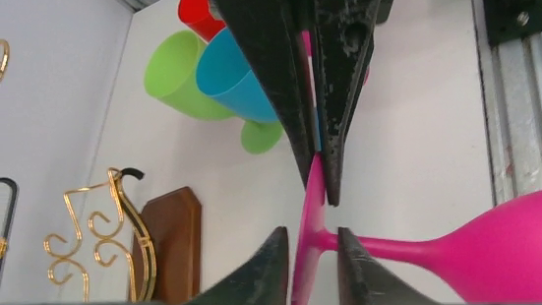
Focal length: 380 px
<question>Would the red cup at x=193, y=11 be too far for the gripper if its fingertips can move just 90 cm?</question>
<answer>no</answer>
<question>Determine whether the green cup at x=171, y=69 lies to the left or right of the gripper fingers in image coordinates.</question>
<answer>left</answer>
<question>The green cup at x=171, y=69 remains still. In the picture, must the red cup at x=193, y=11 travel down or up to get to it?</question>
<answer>down</answer>
